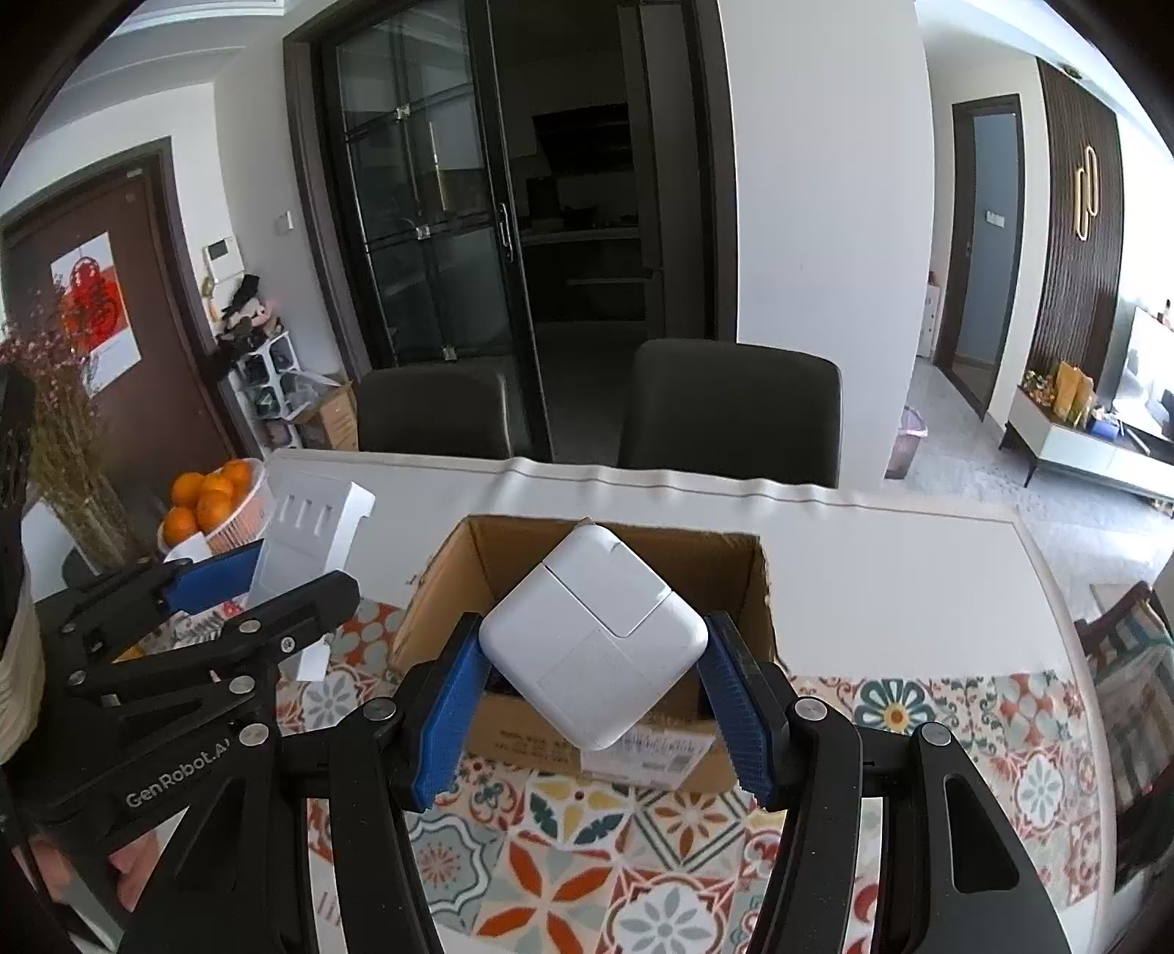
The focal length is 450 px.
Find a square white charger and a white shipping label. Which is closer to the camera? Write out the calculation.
Square white charger: at (593, 637), depth ~ 10.2 cm
White shipping label: at (650, 756), depth ~ 25.3 cm
Comparison: 10.2 < 25.3
Closer to the camera: square white charger
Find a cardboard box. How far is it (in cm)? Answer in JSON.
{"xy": [719, 571], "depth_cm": 34.0}
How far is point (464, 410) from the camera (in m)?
0.754
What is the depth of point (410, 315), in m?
1.664
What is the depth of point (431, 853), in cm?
27.6
